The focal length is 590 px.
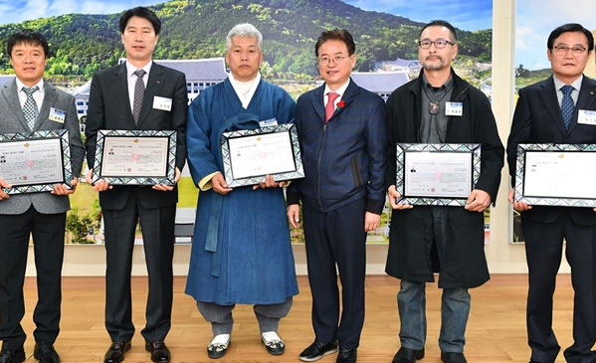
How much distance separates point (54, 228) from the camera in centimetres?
316

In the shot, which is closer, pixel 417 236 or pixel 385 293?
pixel 417 236

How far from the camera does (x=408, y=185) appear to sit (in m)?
2.98

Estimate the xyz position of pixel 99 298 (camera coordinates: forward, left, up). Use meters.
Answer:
(4.62, 1.54, -0.91)

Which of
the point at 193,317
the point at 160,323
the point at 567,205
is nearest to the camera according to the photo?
the point at 567,205

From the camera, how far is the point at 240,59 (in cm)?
316

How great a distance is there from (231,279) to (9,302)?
45.8 inches

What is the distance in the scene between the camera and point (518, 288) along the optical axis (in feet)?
15.9

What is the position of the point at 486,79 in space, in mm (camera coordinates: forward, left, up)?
(4864, -1558, 849)

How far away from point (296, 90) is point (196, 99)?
1.78 m

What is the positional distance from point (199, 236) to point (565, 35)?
7.06ft

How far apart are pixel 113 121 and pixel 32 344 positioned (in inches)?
56.5

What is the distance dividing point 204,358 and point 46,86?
1719 millimetres

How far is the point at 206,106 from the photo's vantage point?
3254mm

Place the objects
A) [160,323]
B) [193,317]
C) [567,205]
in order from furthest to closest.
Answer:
1. [193,317]
2. [160,323]
3. [567,205]

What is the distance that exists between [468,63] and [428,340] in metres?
2.42

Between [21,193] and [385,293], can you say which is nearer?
[21,193]

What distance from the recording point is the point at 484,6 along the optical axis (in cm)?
482

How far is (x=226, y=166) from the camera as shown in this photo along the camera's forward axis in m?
3.12

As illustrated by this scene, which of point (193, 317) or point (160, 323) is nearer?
point (160, 323)

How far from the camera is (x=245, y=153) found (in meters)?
3.11

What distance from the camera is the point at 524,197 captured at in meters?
2.88

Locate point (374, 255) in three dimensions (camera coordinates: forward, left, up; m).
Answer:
(5.02, -0.65, -0.63)
